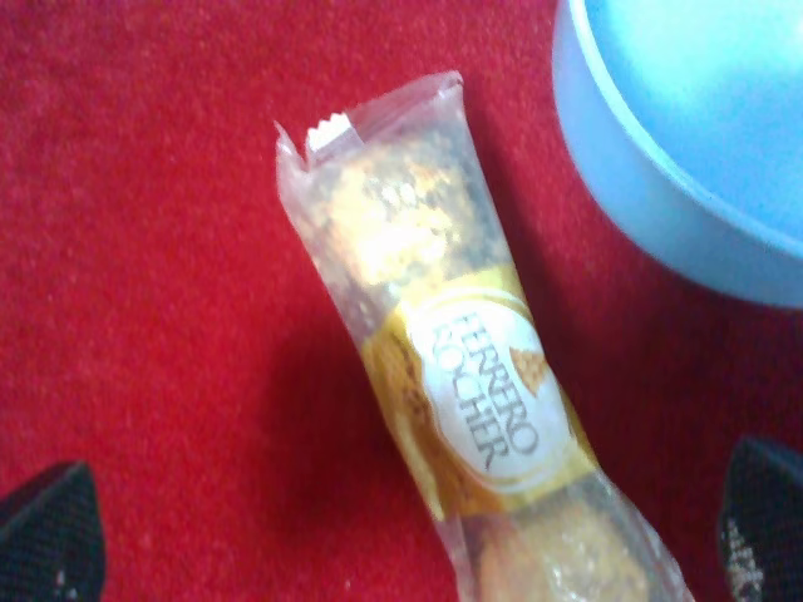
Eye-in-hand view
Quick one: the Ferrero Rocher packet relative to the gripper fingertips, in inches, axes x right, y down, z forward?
(-0.3, -2.0, 1.0)
